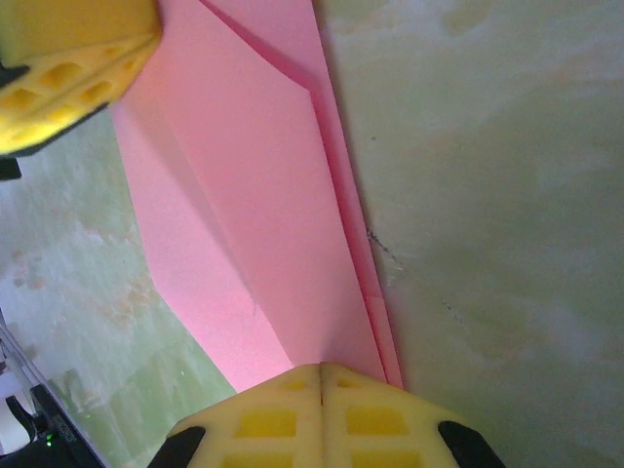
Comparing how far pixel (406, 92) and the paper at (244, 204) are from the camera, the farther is the paper at (244, 204).
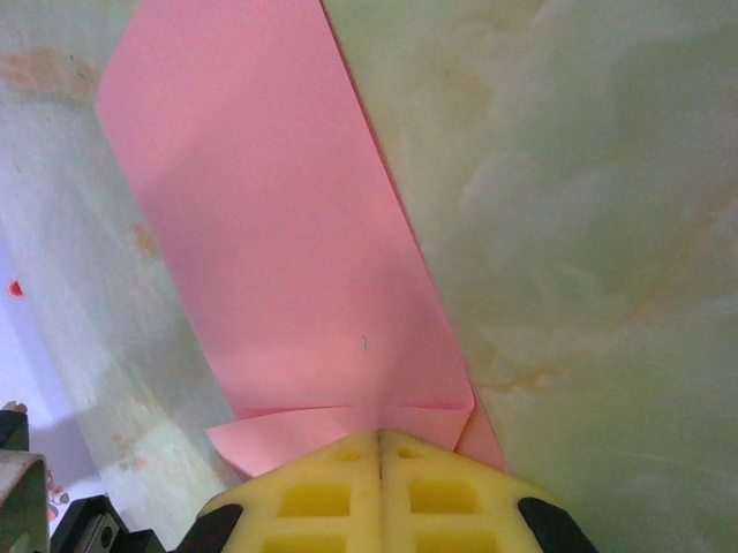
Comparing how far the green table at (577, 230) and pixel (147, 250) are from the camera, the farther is pixel (147, 250).
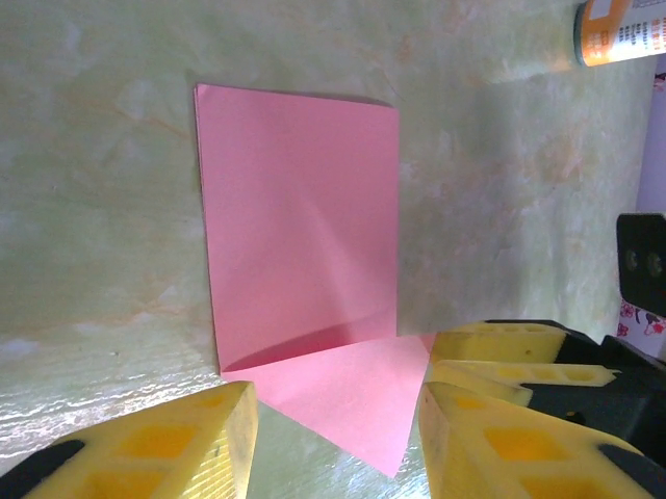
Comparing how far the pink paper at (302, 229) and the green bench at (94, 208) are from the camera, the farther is the pink paper.
